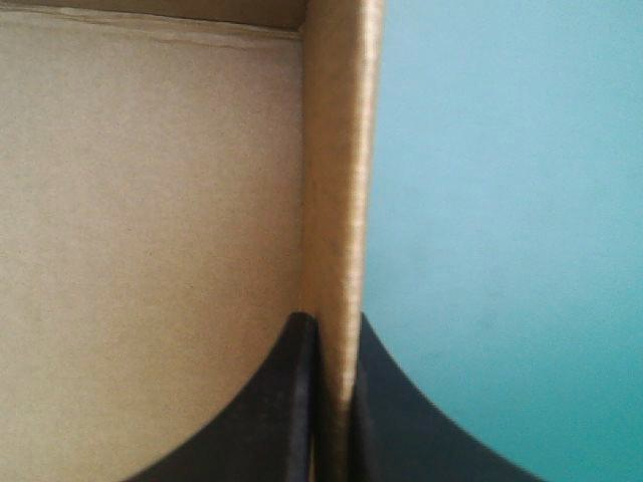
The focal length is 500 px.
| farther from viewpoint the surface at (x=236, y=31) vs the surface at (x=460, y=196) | The surface at (x=460, y=196). |
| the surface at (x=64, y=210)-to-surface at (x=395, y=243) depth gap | 2.7 centimeters. |
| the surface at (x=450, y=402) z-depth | 20.7 centimeters. |
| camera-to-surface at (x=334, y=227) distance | 10.2 centimeters. |
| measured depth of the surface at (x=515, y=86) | 20.1 centimeters. |
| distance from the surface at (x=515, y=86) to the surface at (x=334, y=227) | 13.6 centimeters. |
